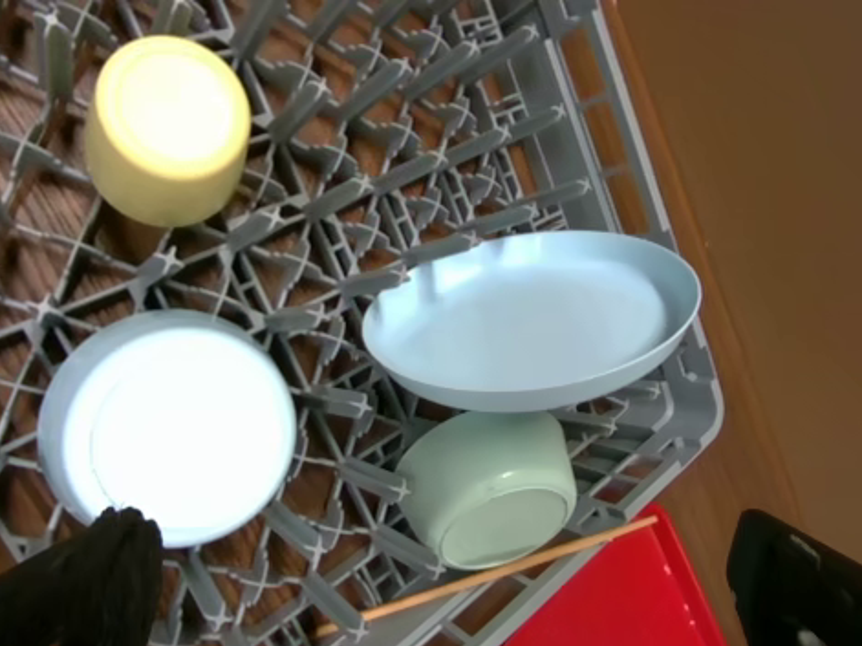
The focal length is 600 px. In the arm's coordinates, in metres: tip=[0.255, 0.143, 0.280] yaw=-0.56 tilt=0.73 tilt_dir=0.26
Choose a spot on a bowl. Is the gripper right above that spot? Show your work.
Bowl: at (487, 504)
Spot straight below the gripper: (209, 424)
Gap right in the picture ≈ 0.143 m
Gap up in the picture ≈ -0.049 m
Picture right, in the arm's axes = (cos(yaw), sin(yaw)) = (cos(-0.56), sin(-0.56)) = (0.847, -0.531)
Picture up, in the arm's axes = (-sin(yaw), cos(yaw)) = (0.531, 0.847)
Move = gap right * picture right + gap up * picture up = 0.143 * (0.847, -0.531) + (-0.049) * (0.531, 0.847) = (0.095, -0.117) m
Goal = tip + move = (0.255, 0.143) + (0.095, -0.117) = (0.350, 0.026) m
Length of the move = sqrt(0.095^2 + (-0.117)^2) = 0.151 m
Lined up (within 0.02 m)? 0.151 >= 0.02, so no
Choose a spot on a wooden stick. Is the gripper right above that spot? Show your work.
Wooden stick: at (584, 542)
Spot straight below the gripper: (209, 424)
Gap right in the picture ≈ 0.228 m
Gap up in the picture ≈ -0.086 m
Picture right, in the arm's axes = (cos(yaw), sin(yaw)) = (cos(-0.56), sin(-0.56)) = (0.847, -0.531)
Picture up, in the arm's axes = (-sin(yaw), cos(yaw)) = (0.531, 0.847)
Move = gap right * picture right + gap up * picture up = 0.228 * (0.847, -0.531) + (-0.086) * (0.531, 0.847) = (0.147, -0.194) m
Goal = tip + move = (0.255, 0.143) + (0.147, -0.194) = (0.402, -0.051) m
Length of the move = sqrt(0.147^2 + (-0.194)^2) = 0.243 m
Lined up (within 0.02 m)? 0.243 >= 0.02, so no
